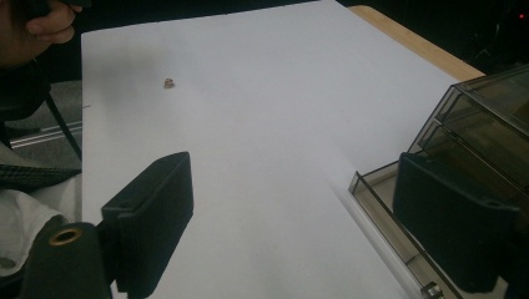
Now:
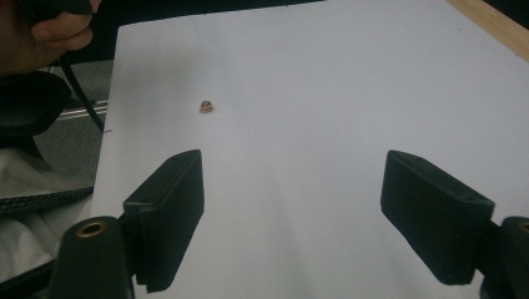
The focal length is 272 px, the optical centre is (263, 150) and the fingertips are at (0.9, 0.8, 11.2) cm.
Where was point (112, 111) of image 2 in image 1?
[90, 93]
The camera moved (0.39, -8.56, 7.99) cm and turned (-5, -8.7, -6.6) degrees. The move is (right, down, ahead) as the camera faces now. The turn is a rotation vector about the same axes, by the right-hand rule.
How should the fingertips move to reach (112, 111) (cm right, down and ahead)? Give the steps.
Same point in image 1: (90, 93)
Lens distortion: small
Corrected for the turn = (90, 93) rotated by (5, 8.7, 6.6) degrees = (148, 57)
Shift in y = 57 - 111 = -54 px
Pixels from centre = 57 - 150 = -93 px
Depth = (focal length * move down - pixels from centre * move ahead) / shift = (272 * (-8.56) - (-93) * 7.99) / (-54) = (-2328.32 - (-743.07)) / (-54) = -1585.25 / (-54) = 29.4 cm
Right of the camera = (x - centre x) * depth / focal length = (112 - 263) * 29.4 / 272 = -16.3 cm
Down from the camera = (y - centre y) * depth / focal length = (111 - 150) * 29.4 / 272 = -4.2 cm
From the fingertips = (right, down, depth) - fingertips = (-16.3, -4.2, 29.4) - (0.9, 0.8, 11.2) = (-17.2, -5.0, 18.2) cm
Between the fingers? no
